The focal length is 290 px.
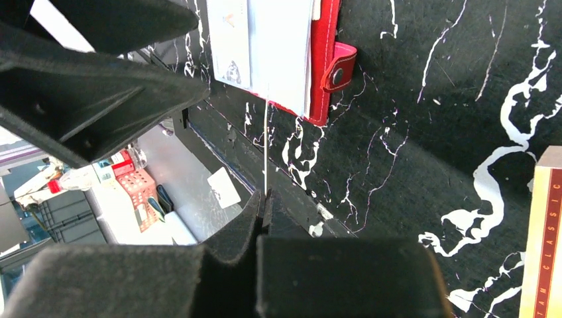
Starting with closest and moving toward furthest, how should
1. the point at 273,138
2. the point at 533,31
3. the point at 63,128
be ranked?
the point at 533,31, the point at 63,128, the point at 273,138

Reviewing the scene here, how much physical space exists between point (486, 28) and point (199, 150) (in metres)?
0.398

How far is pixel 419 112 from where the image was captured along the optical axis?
0.547ft

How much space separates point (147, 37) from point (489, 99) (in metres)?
0.215

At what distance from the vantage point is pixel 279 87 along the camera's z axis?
0.786ft

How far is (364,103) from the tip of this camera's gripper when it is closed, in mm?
96

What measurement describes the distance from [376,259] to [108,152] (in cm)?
17.0

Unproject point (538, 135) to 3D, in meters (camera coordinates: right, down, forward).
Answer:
(0.116, -0.012, 0.129)

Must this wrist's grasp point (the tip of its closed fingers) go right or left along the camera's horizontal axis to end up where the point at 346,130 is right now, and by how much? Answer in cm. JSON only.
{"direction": "right", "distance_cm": 5.6}

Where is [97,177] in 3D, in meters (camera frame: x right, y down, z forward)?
(-0.473, 0.041, 0.734)

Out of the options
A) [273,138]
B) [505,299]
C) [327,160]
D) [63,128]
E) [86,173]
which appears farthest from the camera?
[86,173]

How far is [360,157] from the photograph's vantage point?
212mm

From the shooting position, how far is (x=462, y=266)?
0.596 feet

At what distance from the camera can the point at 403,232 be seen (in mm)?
208

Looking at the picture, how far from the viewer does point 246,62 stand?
10.17 inches

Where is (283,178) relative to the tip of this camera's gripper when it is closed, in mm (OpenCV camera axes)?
(10, 0, 156)

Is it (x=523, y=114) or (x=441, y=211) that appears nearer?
(x=523, y=114)

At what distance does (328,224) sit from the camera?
272 millimetres

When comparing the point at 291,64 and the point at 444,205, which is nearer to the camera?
the point at 444,205

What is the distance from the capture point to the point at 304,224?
304mm

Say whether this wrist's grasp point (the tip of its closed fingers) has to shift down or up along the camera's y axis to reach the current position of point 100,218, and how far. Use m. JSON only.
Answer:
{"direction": "down", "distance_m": 0.466}

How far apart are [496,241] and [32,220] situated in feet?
10.416

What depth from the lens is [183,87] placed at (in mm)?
156

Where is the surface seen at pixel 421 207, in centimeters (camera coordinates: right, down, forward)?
(9.3, 3.0, 18.9)

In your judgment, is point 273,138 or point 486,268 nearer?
point 486,268

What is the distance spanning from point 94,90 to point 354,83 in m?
0.152

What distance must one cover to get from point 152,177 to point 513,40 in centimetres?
85.3
